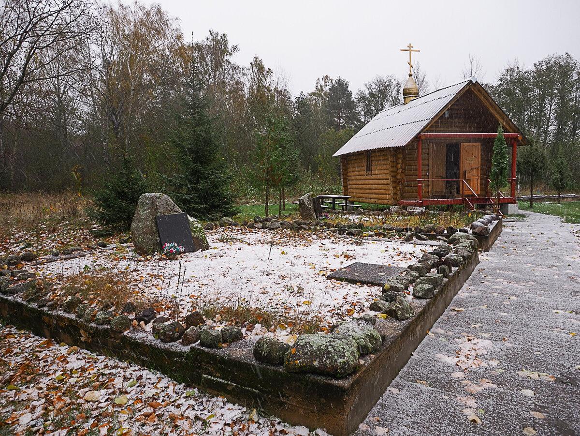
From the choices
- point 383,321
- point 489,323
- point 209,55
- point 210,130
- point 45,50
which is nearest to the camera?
point 383,321

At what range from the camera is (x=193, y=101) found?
36.4ft

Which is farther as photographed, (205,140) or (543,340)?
(205,140)

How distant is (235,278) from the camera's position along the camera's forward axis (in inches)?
204

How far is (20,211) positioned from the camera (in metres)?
12.0

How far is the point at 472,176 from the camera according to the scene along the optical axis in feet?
48.6

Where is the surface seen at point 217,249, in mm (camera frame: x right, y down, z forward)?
(-1585, 700, 7297)

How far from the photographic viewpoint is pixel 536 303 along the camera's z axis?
4.62 m

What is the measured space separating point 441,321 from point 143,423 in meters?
3.44

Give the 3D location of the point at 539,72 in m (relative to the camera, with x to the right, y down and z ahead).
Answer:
(20.27, -11.78, 27.02)

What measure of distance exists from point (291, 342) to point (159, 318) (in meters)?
1.40

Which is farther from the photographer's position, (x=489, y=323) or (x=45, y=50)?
(x=45, y=50)

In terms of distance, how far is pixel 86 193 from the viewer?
17234 mm

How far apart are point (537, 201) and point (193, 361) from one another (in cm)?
2380

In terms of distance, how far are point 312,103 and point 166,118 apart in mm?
19794

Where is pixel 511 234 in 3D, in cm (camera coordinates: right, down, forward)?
(645, 49, 968)

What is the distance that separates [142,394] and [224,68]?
1083 inches

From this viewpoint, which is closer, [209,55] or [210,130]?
[210,130]

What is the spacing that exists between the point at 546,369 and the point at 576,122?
33246mm

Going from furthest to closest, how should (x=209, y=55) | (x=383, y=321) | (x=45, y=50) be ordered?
(x=209, y=55) > (x=45, y=50) > (x=383, y=321)

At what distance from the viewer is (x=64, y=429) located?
2.47 meters

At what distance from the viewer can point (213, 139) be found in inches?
443

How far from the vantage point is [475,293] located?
511 centimetres
